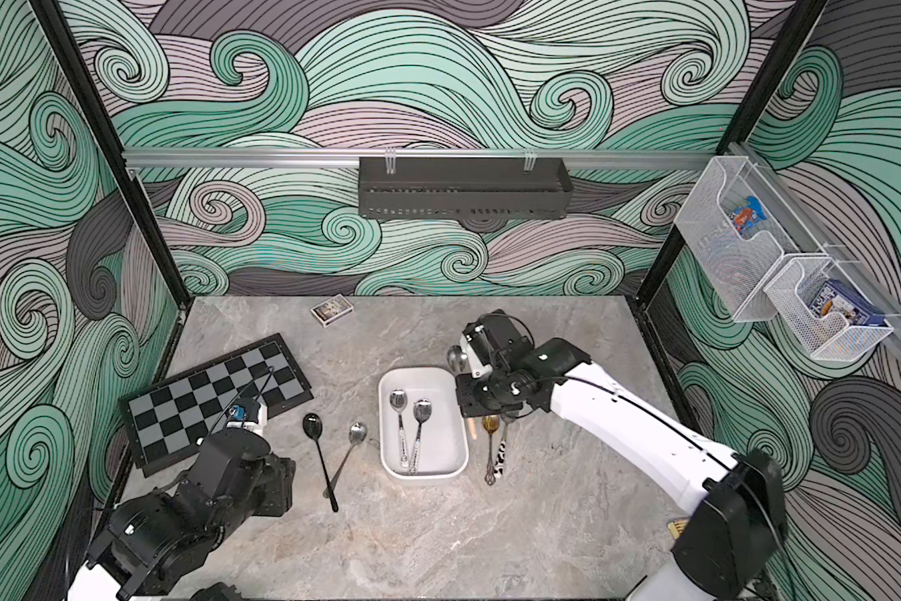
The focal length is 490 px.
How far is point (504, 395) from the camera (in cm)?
66.7
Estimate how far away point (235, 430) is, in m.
0.532
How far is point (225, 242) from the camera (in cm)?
115.9
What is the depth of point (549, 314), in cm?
121.3
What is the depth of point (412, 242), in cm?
116.0
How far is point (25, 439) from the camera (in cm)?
74.5
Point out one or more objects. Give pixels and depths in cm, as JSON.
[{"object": "steel spoon plain handle", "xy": [358, 432], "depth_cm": 97.3}, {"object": "small card box", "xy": [330, 310], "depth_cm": 119.1}]
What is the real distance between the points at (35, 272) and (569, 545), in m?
0.997
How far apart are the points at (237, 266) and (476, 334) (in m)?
0.753
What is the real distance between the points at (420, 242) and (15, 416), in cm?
83.8
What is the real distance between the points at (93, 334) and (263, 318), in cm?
38.2
